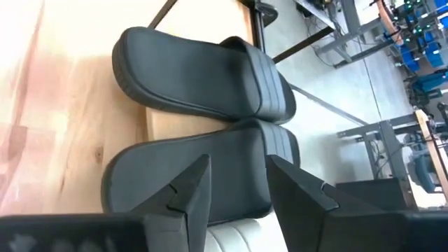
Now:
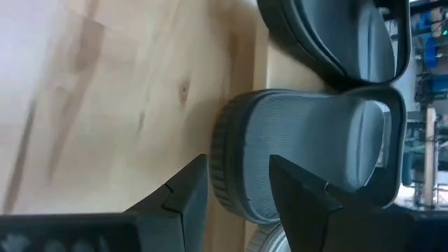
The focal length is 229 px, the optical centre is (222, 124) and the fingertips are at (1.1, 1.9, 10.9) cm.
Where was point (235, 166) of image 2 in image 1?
[108, 207]
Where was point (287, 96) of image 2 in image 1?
[152, 146]
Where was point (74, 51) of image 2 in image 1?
[5, 148]
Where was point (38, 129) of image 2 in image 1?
out of view
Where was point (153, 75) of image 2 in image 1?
[70, 149]
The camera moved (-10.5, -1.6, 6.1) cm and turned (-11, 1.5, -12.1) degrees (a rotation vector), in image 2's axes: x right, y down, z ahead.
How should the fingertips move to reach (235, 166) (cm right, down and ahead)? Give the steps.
In image 1: (108, 207)
Lens distortion: small
Corrected for the turn = (108, 207) rotated by (11, -1.5, 12.1) degrees = (95, 136)
Shift in x = 95 − 235 = -140 px
Pixels from centre = 95 − 222 = -127 px
Depth = (focal length × move right − pixels from centre × move ahead) / shift = (229 × (-10.5) − (-127) × 6.1) / (-140) = (-2404.5 − (-774.7)) / (-140) = -1629.8 / (-140) = 11.6 cm
Right of the camera = (x − centre x) × depth / focal length = (235 − 222) × 11.6 / 229 = 0.7 cm
Down from the camera = (y − centre y) × depth / focal length = (166 − 124) × 11.6 / 229 = 2.1 cm
From the fingertips = (right, down, depth) − fingertips = (0.7, 2.1, 11.6) − (1.1, 1.9, 10.9) = (-0.4, 0.2, 0.7) cm
Is that point where the fingertips would close? maybe
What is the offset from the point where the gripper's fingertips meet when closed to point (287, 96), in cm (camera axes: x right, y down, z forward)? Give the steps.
In image 1: (152, 146)
Lens distortion: small
Corrected for the turn = (152, 146) rotated by (11, -1.5, 12.1) degrees = (147, 86)
Shift in x = 147 − 287 = -140 px
Pixels from centre = 147 − 222 = -75 px
Depth = (focal length × move right − pixels from centre × move ahead) / shift = (229 × (-10.5) − (-75) × 6.1) / (-140) = (-2404.5 − (-457.5)) / (-140) = -1947 / (-140) = 13.9 cm
Right of the camera = (x − centre x) × depth / focal length = (287 − 222) × 13.9 / 229 = 3.9 cm
Down from the camera = (y − centre y) × depth / focal length = (96 − 124) × 13.9 / 229 = -1.7 cm
From the fingertips = (right, down, depth) − fingertips = (3.9, -1.7, 13.9) − (1.1, 1.9, 10.9) = (2.8, -3.6, 3.0) cm
Is that point where the fingertips would close? no
